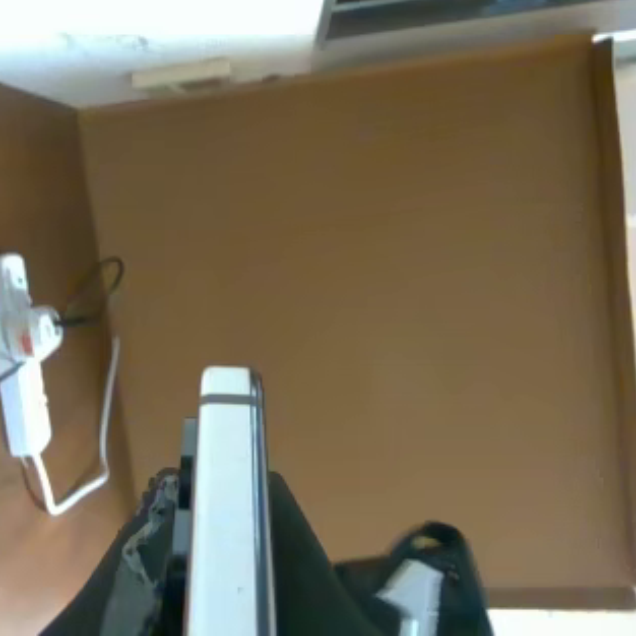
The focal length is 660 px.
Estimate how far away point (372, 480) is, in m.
1.03
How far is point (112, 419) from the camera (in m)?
1.02
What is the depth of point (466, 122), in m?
0.95
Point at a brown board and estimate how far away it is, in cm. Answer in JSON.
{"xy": [358, 220], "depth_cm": 98.5}
